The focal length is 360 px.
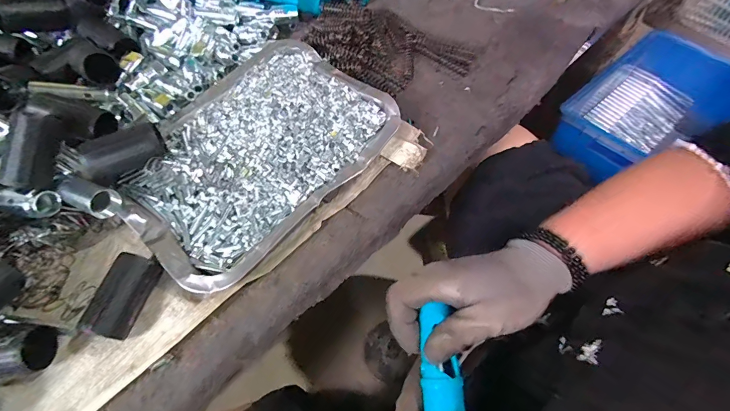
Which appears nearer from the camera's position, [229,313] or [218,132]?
[229,313]

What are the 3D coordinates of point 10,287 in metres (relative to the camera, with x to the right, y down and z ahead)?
(-0.287, 0.066, 0.296)

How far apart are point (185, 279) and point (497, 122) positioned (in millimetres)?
334

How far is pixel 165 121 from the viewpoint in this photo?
370mm

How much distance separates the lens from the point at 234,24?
463 mm

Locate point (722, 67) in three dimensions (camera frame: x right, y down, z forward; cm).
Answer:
(68.1, -26.2, 69.5)

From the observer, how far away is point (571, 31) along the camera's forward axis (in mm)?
407

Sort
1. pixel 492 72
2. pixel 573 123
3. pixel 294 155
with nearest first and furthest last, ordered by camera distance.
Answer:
pixel 294 155, pixel 492 72, pixel 573 123

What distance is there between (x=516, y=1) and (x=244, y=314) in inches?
19.64

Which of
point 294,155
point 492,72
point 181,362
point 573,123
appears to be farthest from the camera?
point 573,123

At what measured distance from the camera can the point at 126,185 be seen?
1.110 ft

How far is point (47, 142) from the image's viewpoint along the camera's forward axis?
1.019 ft

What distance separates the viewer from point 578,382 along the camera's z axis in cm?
22.8

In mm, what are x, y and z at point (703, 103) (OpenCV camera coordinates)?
(692, -209, 745)

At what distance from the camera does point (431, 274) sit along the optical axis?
0.29 m

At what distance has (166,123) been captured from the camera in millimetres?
366

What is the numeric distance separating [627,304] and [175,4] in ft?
1.83

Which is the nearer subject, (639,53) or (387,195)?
(387,195)

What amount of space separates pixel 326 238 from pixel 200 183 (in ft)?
0.41

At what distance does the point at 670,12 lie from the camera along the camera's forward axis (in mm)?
1355

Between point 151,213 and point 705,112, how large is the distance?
100.4 centimetres

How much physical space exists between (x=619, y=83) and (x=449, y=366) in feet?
2.59

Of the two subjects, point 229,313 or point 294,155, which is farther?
point 294,155
